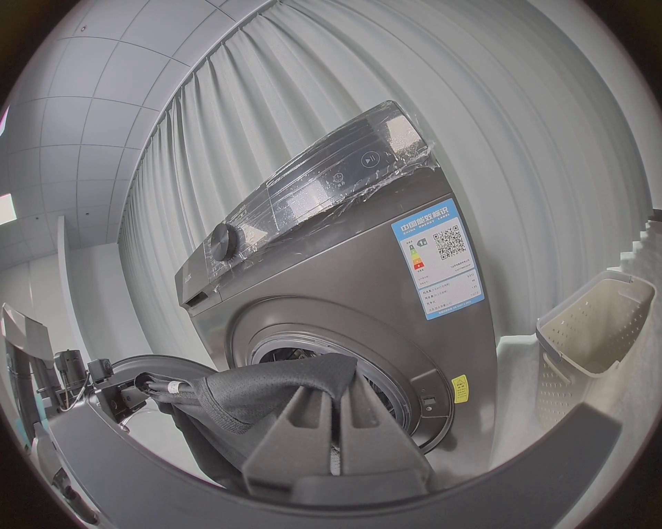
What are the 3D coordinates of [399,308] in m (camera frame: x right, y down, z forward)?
(0.075, 0.049, 0.187)

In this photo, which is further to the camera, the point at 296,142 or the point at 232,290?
the point at 296,142

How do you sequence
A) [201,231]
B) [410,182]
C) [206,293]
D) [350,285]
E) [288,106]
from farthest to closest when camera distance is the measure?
1. [201,231]
2. [288,106]
3. [206,293]
4. [350,285]
5. [410,182]

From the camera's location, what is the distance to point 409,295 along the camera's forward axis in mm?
180

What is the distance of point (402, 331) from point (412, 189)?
0.505ft

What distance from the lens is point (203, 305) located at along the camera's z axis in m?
0.335

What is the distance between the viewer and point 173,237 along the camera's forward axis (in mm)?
1166

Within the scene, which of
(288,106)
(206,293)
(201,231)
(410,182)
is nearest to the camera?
(410,182)

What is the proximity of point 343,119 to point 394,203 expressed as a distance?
2.299ft

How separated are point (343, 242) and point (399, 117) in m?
0.147

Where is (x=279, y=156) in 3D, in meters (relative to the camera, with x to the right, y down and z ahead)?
(-0.258, -0.535, 0.789)

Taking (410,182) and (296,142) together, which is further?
(296,142)

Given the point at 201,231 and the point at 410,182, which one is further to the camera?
the point at 201,231

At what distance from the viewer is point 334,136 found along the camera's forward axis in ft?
0.579

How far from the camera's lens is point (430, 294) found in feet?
0.562

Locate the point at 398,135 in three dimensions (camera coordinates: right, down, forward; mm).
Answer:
(66, -127, 147)

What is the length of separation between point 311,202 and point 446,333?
21.0 cm

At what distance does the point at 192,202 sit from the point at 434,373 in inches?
59.15

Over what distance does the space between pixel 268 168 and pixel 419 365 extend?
3.130ft

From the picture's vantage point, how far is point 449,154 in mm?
574

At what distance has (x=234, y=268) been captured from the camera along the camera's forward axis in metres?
0.259

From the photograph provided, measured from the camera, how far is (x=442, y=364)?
18.0cm

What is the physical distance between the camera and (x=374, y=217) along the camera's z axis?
17.6 cm
